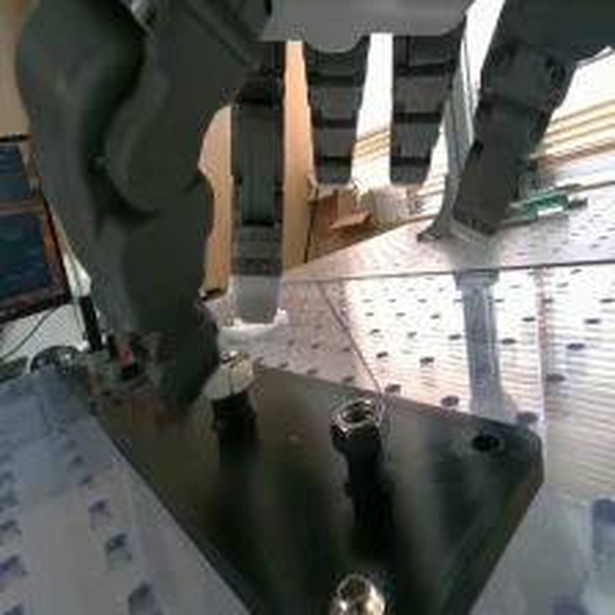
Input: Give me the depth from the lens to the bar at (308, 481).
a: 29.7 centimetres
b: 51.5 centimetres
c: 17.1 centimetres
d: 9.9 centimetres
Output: d
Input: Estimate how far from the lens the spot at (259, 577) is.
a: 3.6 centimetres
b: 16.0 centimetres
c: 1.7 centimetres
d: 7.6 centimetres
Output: d
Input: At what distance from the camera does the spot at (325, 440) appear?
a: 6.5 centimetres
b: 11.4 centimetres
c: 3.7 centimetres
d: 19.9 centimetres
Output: b
